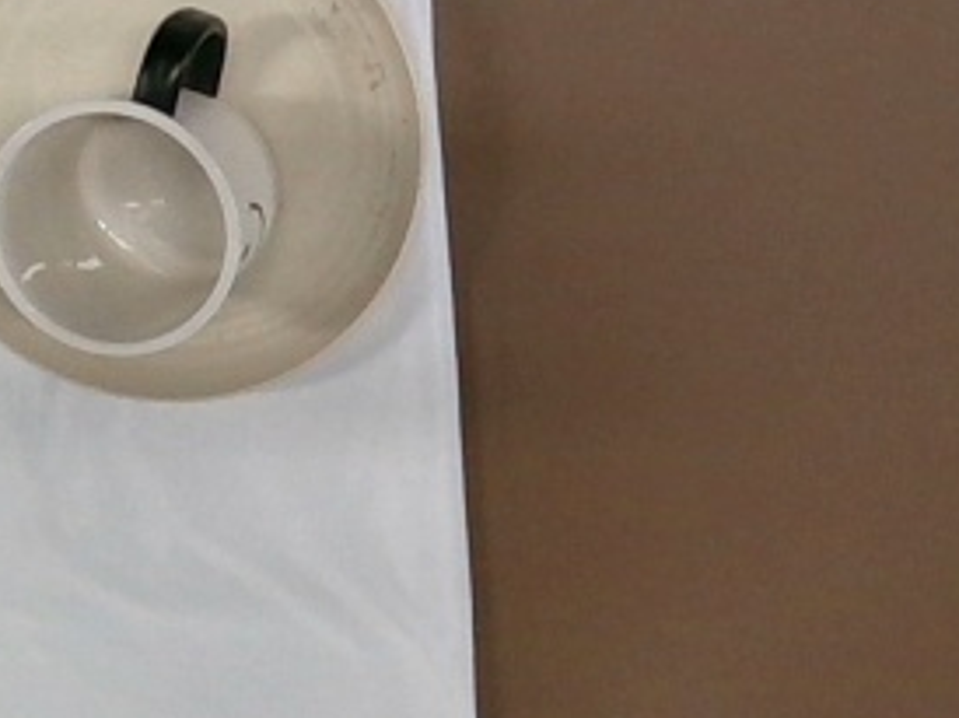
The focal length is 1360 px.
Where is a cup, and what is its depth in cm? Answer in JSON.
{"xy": [127, 215], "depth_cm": 57.9}
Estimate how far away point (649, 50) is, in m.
0.571
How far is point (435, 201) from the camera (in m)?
0.580
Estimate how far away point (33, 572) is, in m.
0.628
